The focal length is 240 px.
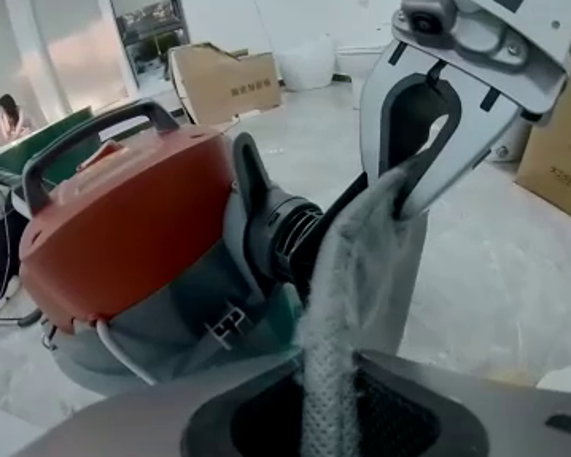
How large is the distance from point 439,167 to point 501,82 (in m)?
0.056

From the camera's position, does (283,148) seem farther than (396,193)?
Yes

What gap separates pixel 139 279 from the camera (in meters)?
0.132

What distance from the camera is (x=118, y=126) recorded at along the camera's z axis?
2491 mm

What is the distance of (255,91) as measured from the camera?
190.0 centimetres

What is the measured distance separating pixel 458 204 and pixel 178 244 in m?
0.833

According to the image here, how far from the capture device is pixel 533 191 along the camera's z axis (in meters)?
0.623

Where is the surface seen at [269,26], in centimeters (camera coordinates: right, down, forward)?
(-27.5, -246.6, 247.6)

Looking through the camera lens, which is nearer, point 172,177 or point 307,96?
point 172,177

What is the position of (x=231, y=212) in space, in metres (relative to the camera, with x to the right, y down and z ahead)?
(-0.036, -0.011, 0.161)

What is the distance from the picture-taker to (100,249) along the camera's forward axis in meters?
0.118

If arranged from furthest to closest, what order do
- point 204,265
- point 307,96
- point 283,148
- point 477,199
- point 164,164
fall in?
point 307,96 → point 283,148 → point 477,199 → point 204,265 → point 164,164

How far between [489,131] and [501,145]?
1.091 meters

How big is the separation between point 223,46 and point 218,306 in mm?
3275

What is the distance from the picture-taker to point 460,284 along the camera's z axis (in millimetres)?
469

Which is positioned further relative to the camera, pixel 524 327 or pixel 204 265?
pixel 524 327

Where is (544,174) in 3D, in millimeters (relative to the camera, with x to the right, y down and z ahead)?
(910, -205, 553)

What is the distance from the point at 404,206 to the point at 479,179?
93.3 cm

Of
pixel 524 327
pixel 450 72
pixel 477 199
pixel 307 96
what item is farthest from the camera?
pixel 307 96

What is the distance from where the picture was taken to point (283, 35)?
2584mm

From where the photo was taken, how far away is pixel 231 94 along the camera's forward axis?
183.0cm

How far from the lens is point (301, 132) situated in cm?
140.6

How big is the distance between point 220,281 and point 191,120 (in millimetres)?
2094
